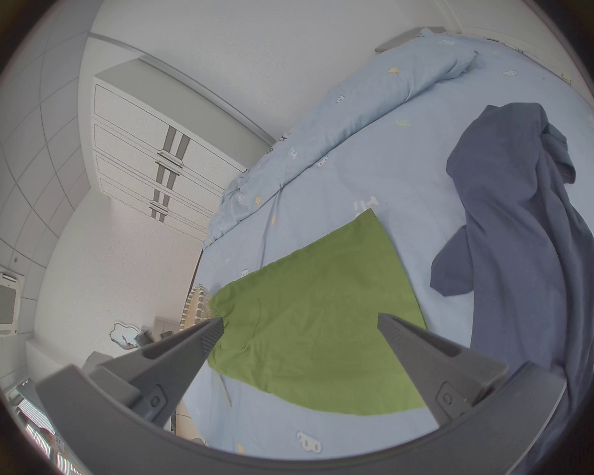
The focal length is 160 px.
Using depth, how far is the spot at 234,96 from the spot at 238,156, in m? Digits only. Answer: 0.585
Tell me the distance between the camera and the spot at 184,196. [m] Digits only. Answer: 1.418
The spot at 184,196 from the spot at 379,159, distance, in m? Digits only. Answer: 1.725
Compute the norm of the vector from the spot at 236,378 to the spot at 321,318. [m] Digits only. Answer: 0.236
If I'm looking through this camera, how far away is the spot at 234,96, in m? Digits only. Answer: 1.070
Quick one: depth of the spot at 271,322, in m? Digits only. Answer: 0.283
How far from the camera would you say the spot at 321,318 is, in m? Digits only. Answer: 0.238
distance from camera to the spot at 379,159, in m? Digits only. Answer: 0.300
